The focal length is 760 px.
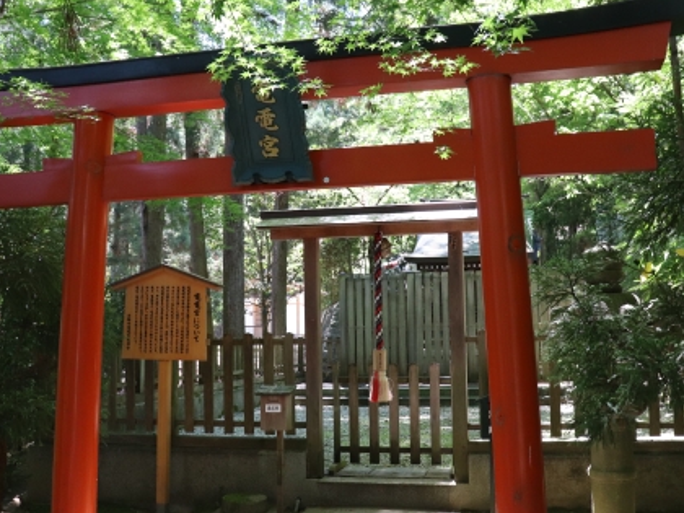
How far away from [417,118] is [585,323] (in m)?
8.05

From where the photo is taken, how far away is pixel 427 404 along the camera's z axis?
533 inches

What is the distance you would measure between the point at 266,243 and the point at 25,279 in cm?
2176

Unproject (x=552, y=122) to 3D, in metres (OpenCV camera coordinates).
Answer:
(1.46, -0.93, 5.23)

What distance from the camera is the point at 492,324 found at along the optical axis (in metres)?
5.10

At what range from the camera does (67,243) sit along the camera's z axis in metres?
6.11

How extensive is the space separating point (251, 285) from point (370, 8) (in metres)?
29.4

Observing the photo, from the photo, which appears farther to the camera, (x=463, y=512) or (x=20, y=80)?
(x=463, y=512)

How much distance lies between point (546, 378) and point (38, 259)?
16.2 ft

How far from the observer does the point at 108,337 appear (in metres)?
8.01

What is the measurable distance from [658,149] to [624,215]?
0.56 meters

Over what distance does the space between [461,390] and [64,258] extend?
3949 mm

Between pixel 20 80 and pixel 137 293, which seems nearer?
pixel 20 80

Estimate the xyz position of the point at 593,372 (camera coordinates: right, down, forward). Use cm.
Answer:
(167, 77, 506)

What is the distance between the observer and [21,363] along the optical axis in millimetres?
6612

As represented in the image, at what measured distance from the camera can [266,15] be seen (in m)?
10.7

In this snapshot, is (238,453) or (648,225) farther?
(238,453)

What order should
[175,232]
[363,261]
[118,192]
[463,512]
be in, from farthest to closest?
1. [175,232]
2. [363,261]
3. [463,512]
4. [118,192]

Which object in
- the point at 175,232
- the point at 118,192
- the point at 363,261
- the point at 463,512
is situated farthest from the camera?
the point at 175,232

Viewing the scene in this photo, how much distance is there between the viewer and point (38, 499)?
8473 mm

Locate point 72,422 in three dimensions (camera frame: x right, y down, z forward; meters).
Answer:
(-2.10, 1.29, 5.93)

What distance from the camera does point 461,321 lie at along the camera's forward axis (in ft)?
25.4

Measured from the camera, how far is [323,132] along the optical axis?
65.8ft
